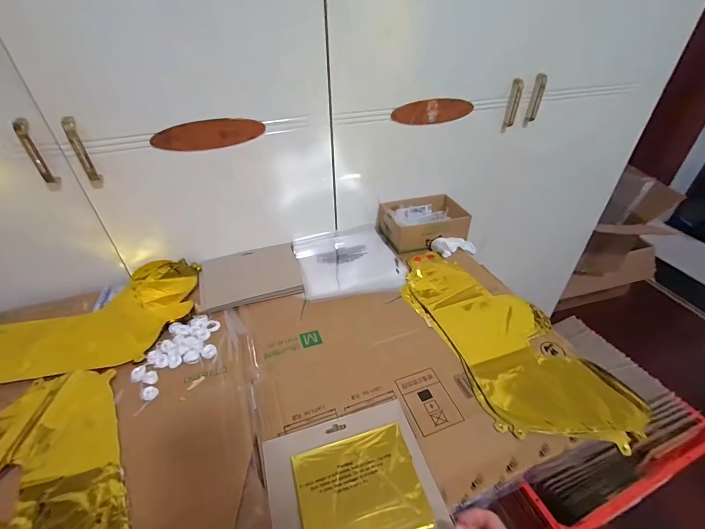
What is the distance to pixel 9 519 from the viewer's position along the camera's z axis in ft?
1.219

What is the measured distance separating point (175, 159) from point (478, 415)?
0.661m

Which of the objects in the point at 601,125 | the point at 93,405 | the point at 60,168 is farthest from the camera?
the point at 601,125

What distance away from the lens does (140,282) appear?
70.5cm

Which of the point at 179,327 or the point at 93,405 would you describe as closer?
the point at 93,405

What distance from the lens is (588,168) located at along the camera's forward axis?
1.014 metres

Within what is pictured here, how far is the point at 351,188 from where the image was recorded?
0.800m

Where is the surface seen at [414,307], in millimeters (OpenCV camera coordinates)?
(115, 81, 632)

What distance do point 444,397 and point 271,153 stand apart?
0.564m

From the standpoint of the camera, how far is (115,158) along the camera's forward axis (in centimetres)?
57.7

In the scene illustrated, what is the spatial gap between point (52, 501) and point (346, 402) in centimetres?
35.6

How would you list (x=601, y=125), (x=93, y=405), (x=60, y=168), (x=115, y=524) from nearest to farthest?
(x=115, y=524) < (x=93, y=405) < (x=60, y=168) < (x=601, y=125)

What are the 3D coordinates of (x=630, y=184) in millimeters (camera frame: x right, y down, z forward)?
(1062, -306, 1289)

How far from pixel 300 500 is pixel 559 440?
1.118 feet

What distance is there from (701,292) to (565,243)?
150.6 cm

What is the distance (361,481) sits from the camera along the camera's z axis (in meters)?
0.401

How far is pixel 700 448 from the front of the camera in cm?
70.1

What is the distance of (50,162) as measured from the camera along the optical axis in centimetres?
56.0

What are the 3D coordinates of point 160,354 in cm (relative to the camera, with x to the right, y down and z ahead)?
(-31.0, 14.5, 54.4)

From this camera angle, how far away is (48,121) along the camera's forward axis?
535mm

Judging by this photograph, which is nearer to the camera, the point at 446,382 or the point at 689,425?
the point at 446,382

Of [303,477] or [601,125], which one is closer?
[303,477]

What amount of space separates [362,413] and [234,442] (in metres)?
0.174
